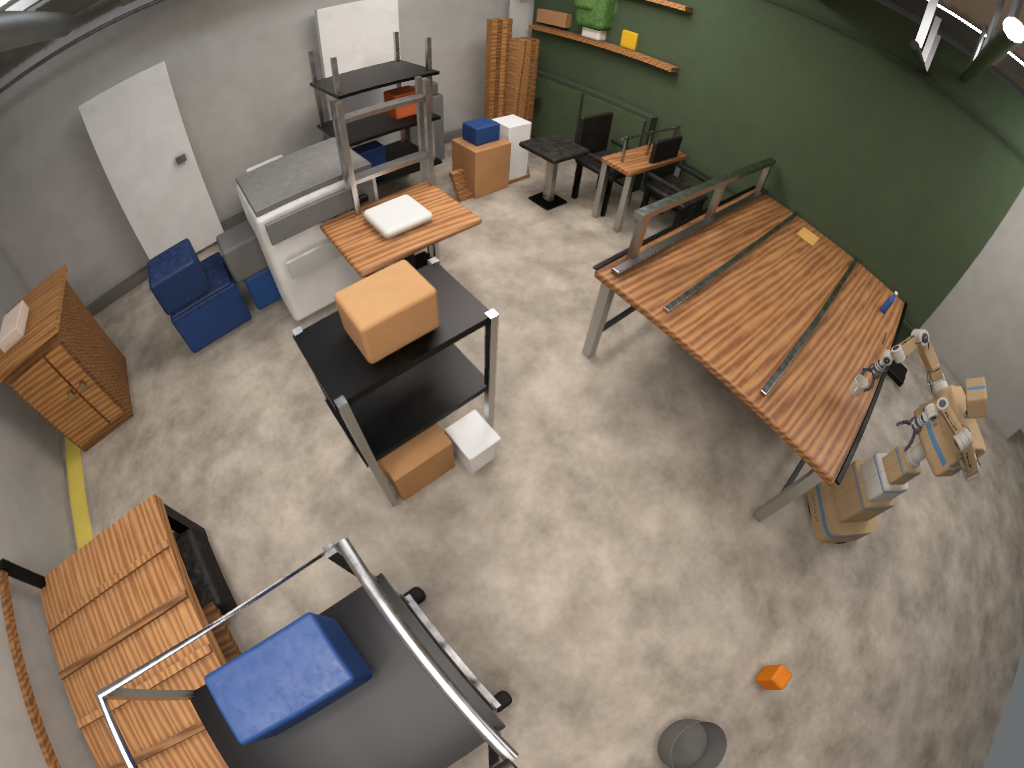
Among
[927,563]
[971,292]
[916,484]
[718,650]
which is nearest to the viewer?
[718,650]

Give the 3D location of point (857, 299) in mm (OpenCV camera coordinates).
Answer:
(2690, -658, 2613)

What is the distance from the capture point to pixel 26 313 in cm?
165.8

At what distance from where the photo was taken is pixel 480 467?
254.7 cm

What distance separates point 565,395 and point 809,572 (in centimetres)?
208.0

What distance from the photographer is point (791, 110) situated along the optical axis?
268.7 cm

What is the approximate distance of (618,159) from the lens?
3556 mm

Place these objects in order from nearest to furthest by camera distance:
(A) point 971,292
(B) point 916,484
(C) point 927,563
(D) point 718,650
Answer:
(D) point 718,650 → (C) point 927,563 → (B) point 916,484 → (A) point 971,292

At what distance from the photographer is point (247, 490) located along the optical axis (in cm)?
234.3

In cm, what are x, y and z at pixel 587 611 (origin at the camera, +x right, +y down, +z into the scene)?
(40.5, 122.2, 210.5)

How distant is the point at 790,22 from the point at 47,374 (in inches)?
242.25

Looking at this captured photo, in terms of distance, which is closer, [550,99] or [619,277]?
[619,277]

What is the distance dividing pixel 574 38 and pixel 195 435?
5.250 m

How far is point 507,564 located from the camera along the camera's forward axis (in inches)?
88.20

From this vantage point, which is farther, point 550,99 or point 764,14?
point 550,99

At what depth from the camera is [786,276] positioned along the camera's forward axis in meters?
2.641

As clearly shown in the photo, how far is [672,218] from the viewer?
428.0 centimetres

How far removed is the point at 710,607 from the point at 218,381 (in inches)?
144.23

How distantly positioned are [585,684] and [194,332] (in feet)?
11.776

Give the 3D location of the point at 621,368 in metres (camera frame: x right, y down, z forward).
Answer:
(0.782, -0.111, 3.052)

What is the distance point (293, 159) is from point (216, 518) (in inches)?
101.54

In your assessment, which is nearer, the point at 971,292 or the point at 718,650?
the point at 718,650

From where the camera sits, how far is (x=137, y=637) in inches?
50.64
